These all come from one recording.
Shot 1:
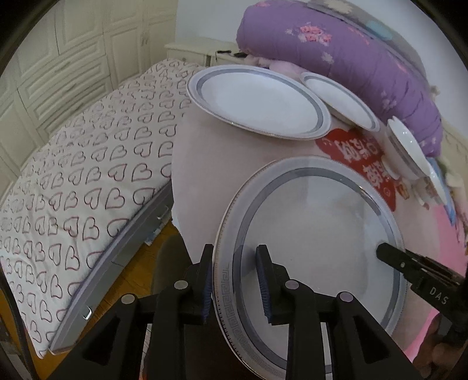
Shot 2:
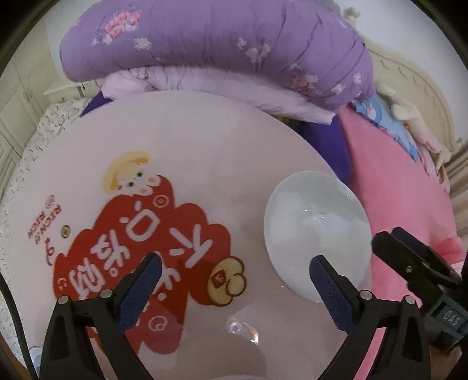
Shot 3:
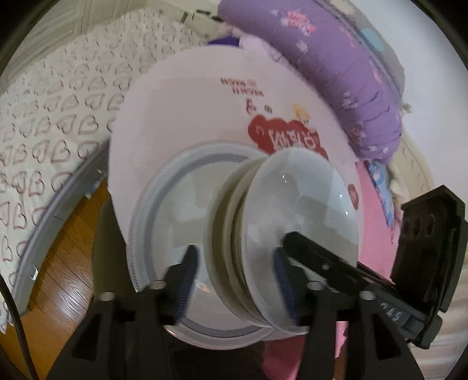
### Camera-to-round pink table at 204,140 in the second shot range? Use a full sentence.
The round pink table at 204,140 in the second shot is at a depth of 25.6 cm.

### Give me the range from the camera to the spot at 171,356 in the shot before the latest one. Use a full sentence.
The spot at 171,356 in the shot before the latest one has a depth from the camera of 13.9 cm.

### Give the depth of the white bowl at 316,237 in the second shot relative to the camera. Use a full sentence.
As far as I can tell, the white bowl at 316,237 in the second shot is 17.8 cm from the camera.

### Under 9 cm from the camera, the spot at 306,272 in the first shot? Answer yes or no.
no

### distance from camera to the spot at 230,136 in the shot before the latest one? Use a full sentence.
The distance between the lens and the spot at 230,136 in the shot before the latest one is 26.7 cm.

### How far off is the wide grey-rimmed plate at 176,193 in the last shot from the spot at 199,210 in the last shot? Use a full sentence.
Measured in 3D, the distance from the spot at 199,210 in the last shot to the wide grey-rimmed plate at 176,193 in the last shot is 3.1 cm.

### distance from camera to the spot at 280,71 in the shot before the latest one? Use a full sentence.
The estimated depth of the spot at 280,71 in the shot before the latest one from the camera is 39.7 cm.

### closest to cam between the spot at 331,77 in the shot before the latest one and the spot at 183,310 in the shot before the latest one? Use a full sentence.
Of the spot at 183,310 in the shot before the latest one and the spot at 331,77 in the shot before the latest one, the one nearer the lens is the spot at 183,310 in the shot before the latest one.

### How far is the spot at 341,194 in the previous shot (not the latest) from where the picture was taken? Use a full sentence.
From where the picture was taken, the spot at 341,194 in the previous shot (not the latest) is about 17.0 cm away.

